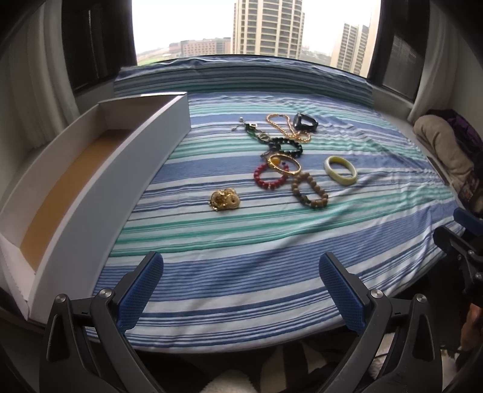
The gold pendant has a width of 5 centimetres.
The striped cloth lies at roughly 25 centimetres from the camera.
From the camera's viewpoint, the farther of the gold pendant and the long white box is the gold pendant.
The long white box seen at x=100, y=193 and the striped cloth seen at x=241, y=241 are 20 centimetres apart.
